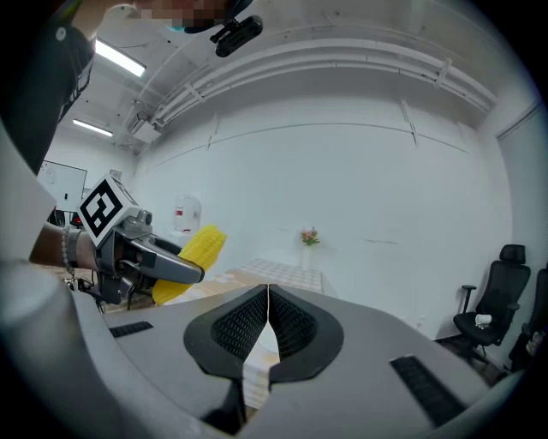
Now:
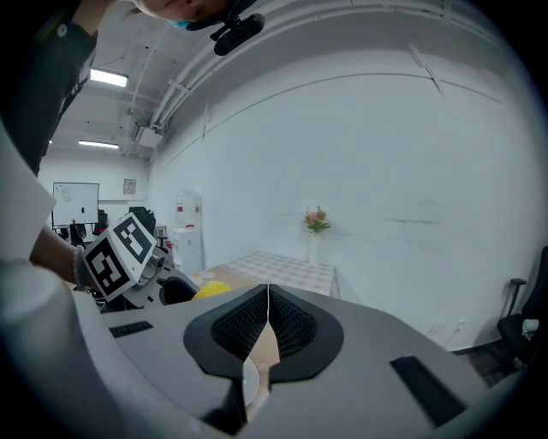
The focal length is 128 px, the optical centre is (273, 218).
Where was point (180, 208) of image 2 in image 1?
[179, 212]
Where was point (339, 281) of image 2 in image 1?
[324, 284]
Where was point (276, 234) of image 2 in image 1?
[275, 245]
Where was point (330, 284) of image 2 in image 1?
[319, 286]
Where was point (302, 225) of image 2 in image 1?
[297, 239]
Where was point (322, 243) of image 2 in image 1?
[312, 254]
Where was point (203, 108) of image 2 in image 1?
[210, 117]
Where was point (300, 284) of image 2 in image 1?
[299, 282]
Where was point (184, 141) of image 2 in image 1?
[185, 145]
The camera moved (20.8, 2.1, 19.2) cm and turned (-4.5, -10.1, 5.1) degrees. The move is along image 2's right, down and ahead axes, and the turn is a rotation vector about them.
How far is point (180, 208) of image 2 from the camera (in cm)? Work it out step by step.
Match in image 1: (179, 212)
Lens distortion: too large to triangulate
Depth: about 126.3 cm
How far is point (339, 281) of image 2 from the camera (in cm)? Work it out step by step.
Match in image 1: (324, 284)
Lens distortion: too large to triangulate
Depth: about 70.4 cm
